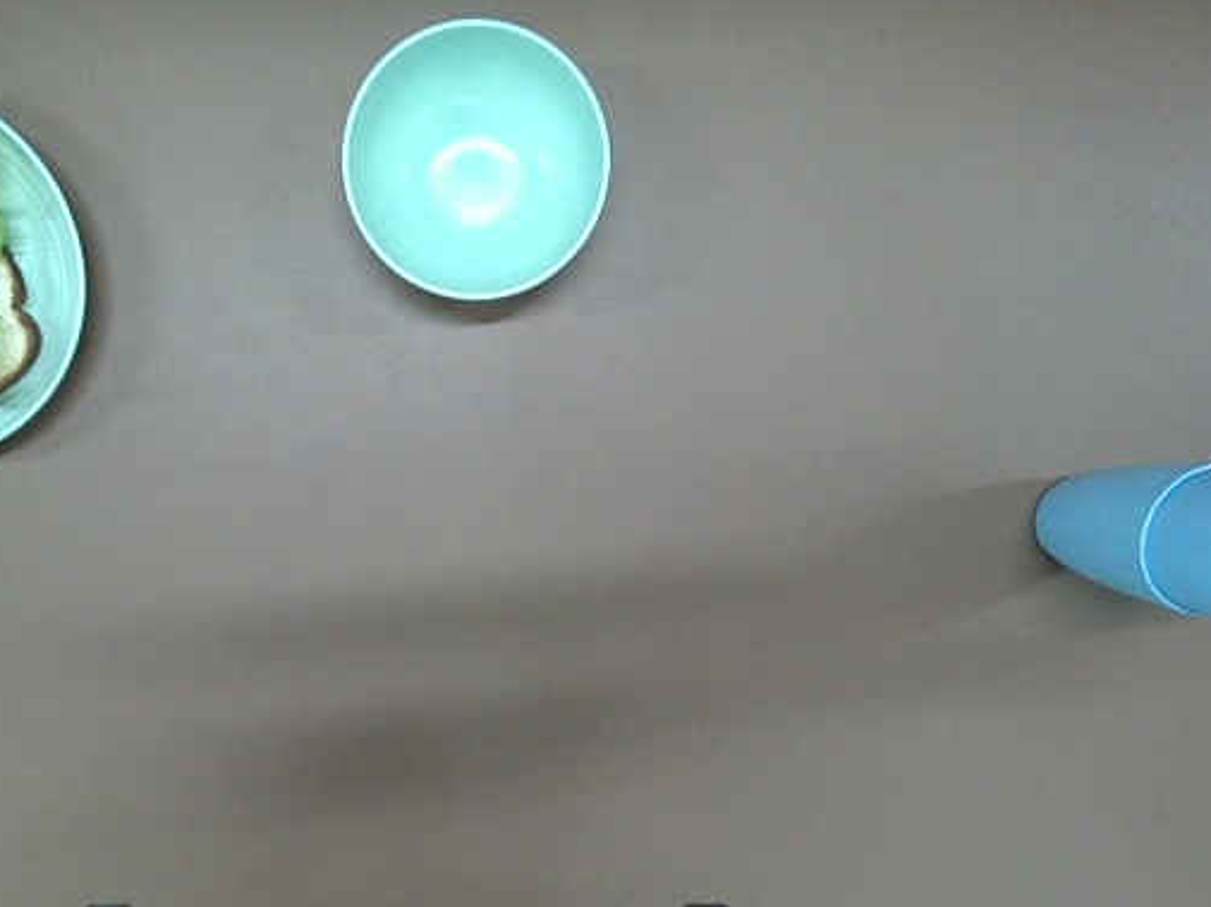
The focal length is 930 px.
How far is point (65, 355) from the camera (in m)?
0.501
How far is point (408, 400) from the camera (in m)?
0.534
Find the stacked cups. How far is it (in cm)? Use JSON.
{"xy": [1145, 537], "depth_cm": 46.2}
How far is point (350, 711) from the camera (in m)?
0.564
